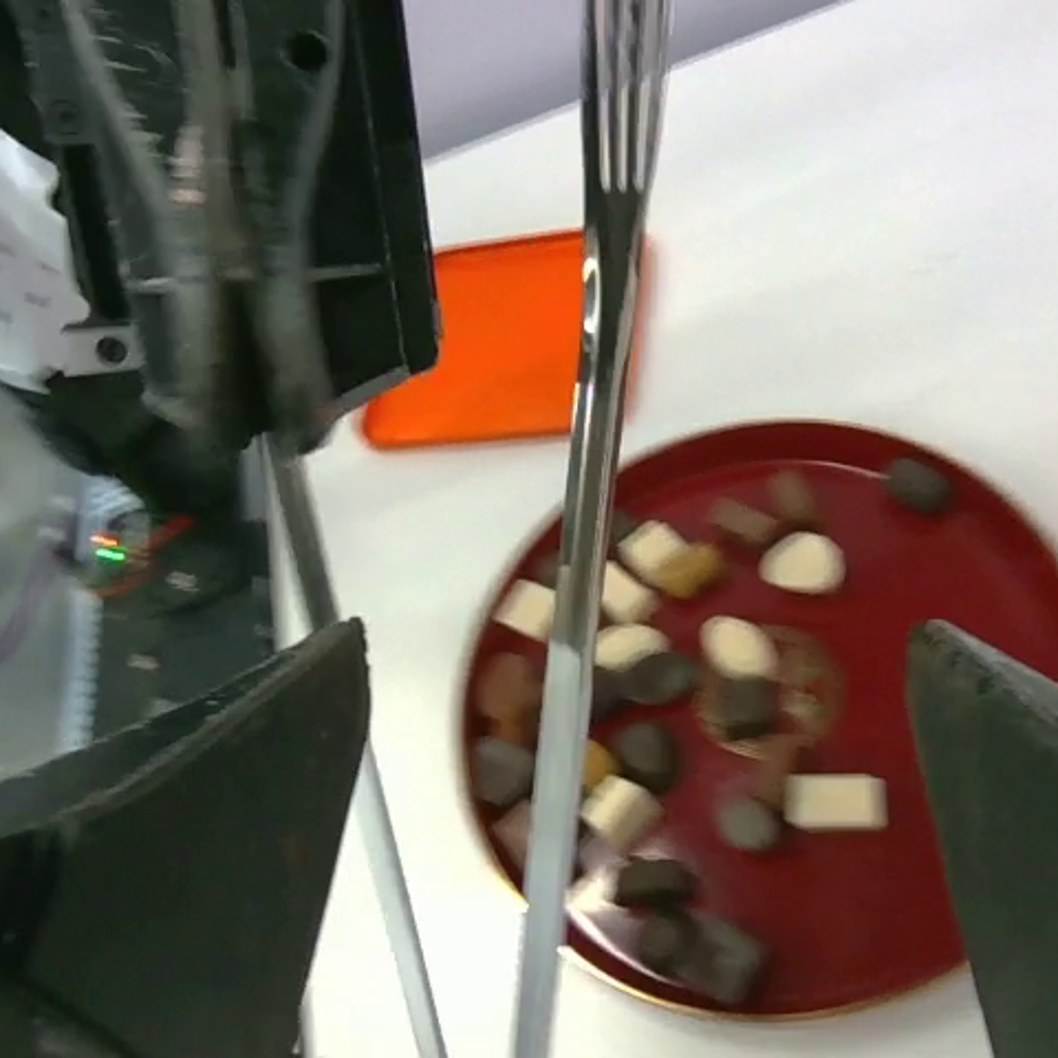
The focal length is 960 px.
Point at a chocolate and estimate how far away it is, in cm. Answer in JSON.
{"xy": [646, 754], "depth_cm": 44.2}
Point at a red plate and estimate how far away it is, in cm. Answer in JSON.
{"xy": [840, 898], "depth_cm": 40.2}
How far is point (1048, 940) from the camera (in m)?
0.096
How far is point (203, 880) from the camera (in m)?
0.092
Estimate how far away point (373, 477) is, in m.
0.609
